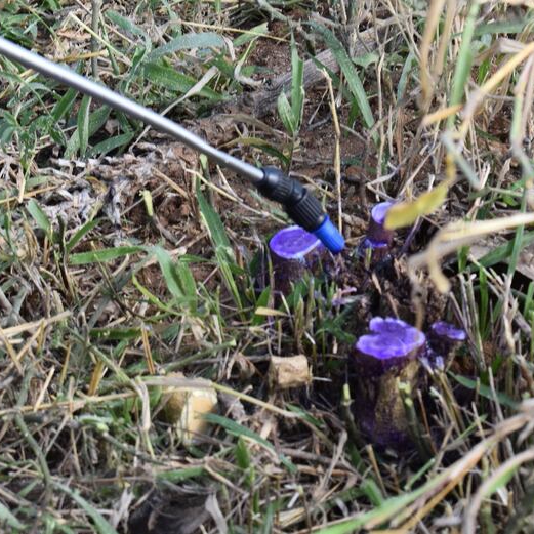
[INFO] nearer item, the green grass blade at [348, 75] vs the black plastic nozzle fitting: the black plastic nozzle fitting
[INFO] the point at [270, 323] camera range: 913 mm
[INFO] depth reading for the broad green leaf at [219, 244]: 948 mm
